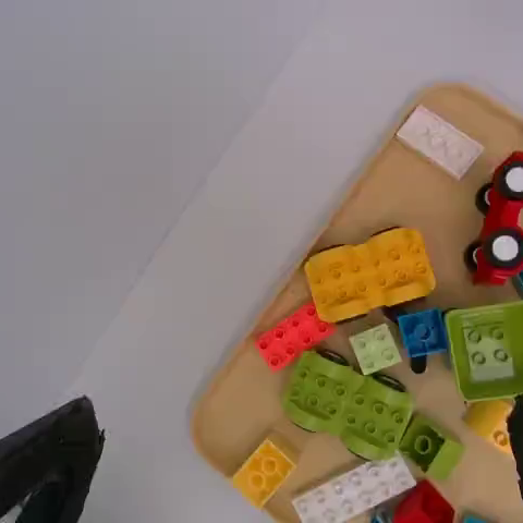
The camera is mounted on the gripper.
the white block seen at (426, 133) relative offset (hand frame) (metres): 0.105 right, then 0.014 up, then 0.307 forward
the yellow block seen at (353, 280) horizontal side vs hand: right
claw tip to the tan tray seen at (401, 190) distance (metres): 0.304
remaining end effector advance to the yellow block seen at (353, 280) (metres): 0.234
